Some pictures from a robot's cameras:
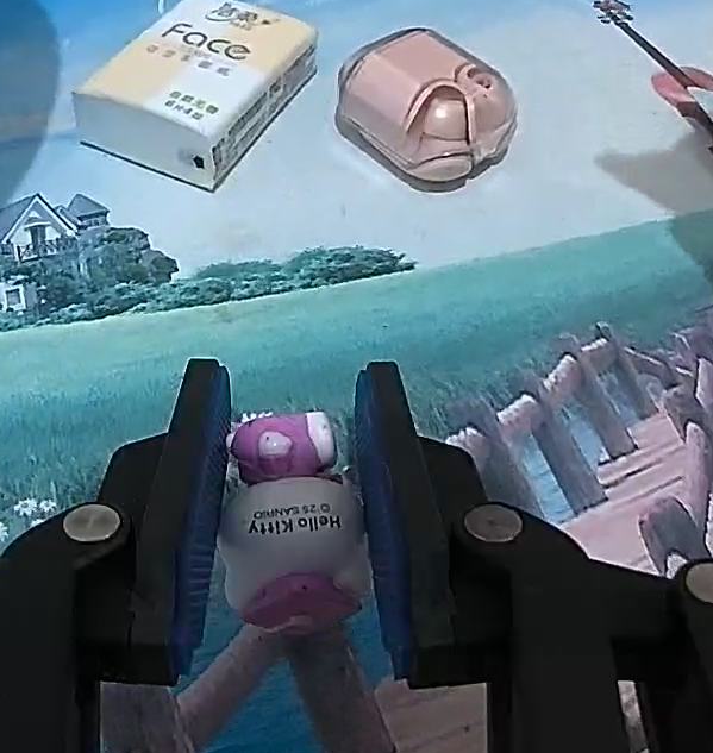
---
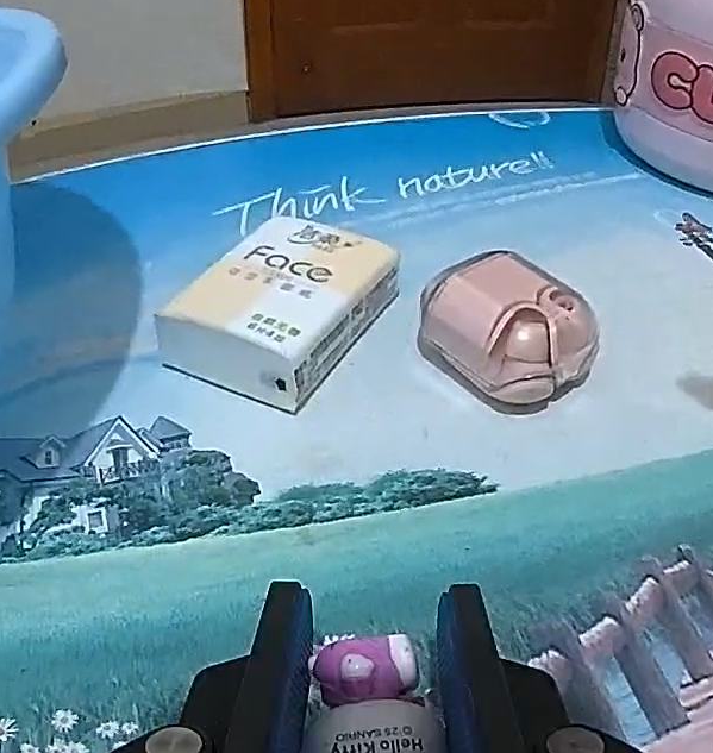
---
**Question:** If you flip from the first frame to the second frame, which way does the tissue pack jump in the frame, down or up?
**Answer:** down

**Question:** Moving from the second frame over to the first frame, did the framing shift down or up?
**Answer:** down

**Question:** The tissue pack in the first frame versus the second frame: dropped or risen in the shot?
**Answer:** risen

